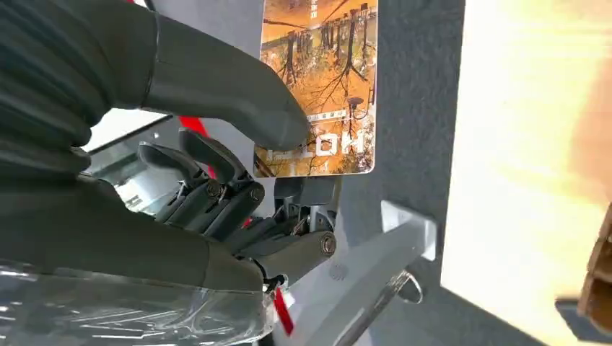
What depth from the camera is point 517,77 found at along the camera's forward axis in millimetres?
287

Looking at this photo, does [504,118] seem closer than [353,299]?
Yes

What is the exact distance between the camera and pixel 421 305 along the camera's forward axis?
6.552 feet

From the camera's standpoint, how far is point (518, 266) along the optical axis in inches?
15.43

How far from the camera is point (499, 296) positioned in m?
0.440

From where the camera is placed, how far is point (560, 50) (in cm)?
25.4

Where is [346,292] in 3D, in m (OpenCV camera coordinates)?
(0.170, 0.492, 1.310)

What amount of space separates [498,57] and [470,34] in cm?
3.4

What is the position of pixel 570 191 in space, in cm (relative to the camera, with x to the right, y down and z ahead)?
(26.0, 1.6, 30.4)

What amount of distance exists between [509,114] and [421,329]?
2.265m

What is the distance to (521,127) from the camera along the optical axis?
0.307m

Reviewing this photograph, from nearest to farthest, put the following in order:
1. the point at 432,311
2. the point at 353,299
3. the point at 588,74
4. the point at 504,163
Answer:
the point at 588,74, the point at 504,163, the point at 353,299, the point at 432,311

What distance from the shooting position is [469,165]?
370 mm

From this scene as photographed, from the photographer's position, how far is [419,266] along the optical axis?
70.94 inches

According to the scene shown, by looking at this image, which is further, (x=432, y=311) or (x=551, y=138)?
(x=432, y=311)

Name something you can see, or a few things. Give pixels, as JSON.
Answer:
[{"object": "card", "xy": [317, 86]}]

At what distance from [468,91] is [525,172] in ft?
0.344

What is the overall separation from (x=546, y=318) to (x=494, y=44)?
357 mm
